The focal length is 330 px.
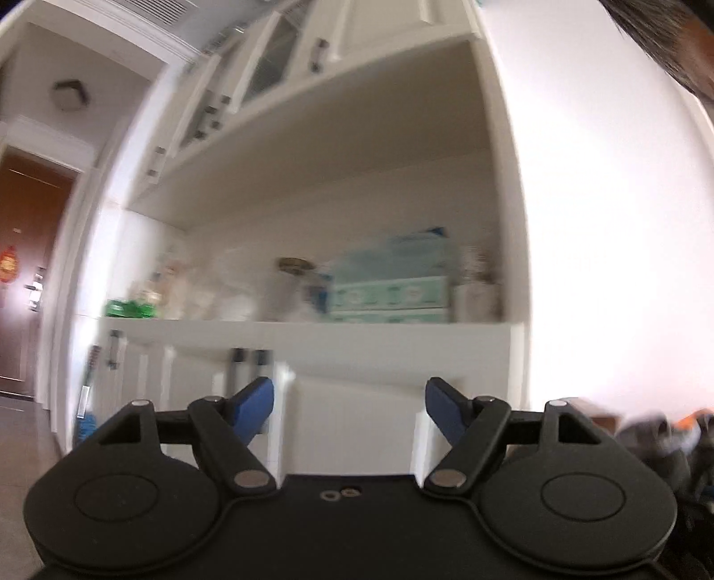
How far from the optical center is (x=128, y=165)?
145.6cm

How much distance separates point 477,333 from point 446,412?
0.887 feet

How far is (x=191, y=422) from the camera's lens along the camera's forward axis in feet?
0.30

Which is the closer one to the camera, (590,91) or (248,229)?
(590,91)

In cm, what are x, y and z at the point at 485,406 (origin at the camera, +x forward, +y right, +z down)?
(10.2, 4.2, 3.3)

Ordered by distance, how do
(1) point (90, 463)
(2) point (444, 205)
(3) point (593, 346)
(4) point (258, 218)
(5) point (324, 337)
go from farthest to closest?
(4) point (258, 218)
(2) point (444, 205)
(3) point (593, 346)
(5) point (324, 337)
(1) point (90, 463)

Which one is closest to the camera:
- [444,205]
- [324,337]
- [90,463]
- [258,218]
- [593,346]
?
[90,463]

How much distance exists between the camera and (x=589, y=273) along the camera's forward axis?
25.60 inches

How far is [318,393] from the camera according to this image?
19.97 inches

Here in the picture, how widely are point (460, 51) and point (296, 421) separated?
80.6cm

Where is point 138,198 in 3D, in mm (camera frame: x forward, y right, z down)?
(1352, -1095, -526)

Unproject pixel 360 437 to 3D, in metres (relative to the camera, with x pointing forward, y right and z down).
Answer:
(0.456, 0.003, 0.191)

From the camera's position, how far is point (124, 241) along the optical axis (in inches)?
56.45

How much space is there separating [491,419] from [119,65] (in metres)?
2.70

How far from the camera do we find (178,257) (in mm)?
1513

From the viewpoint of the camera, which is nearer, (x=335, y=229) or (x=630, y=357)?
(x=630, y=357)

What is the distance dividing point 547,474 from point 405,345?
0.35m

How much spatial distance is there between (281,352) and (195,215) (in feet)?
3.97

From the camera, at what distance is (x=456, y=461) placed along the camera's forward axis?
7.2cm

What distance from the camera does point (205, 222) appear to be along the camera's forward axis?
1.47 m

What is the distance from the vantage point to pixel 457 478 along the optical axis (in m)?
0.07

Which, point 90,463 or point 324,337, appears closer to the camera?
point 90,463

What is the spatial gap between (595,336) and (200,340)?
2.985 feet
